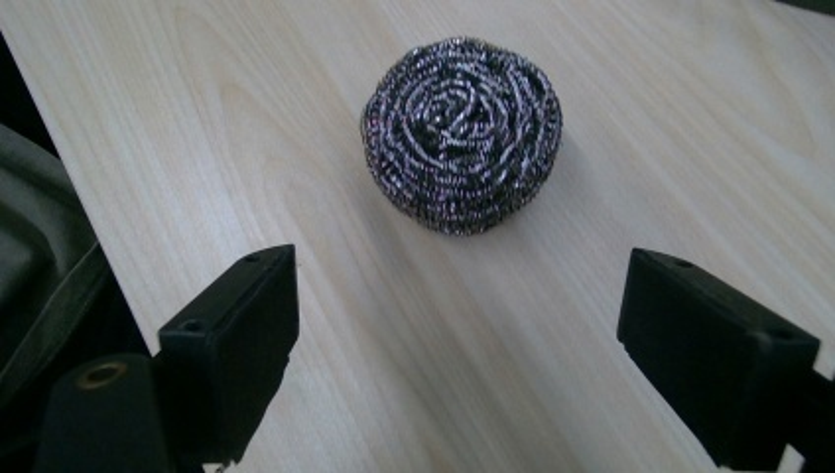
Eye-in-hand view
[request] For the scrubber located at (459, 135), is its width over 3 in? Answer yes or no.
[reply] no
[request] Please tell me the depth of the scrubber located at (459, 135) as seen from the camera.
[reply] The estimated depth of the scrubber located at (459, 135) from the camera is 120 mm.
